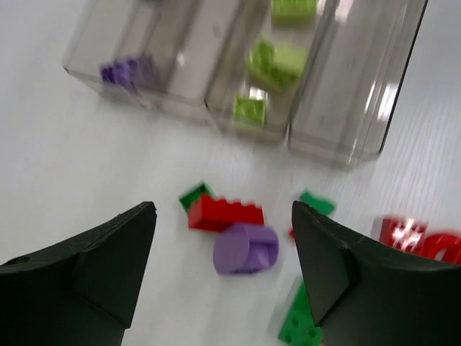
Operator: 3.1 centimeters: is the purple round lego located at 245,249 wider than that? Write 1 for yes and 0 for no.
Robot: 1
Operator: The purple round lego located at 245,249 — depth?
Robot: About 23.0 centimeters.
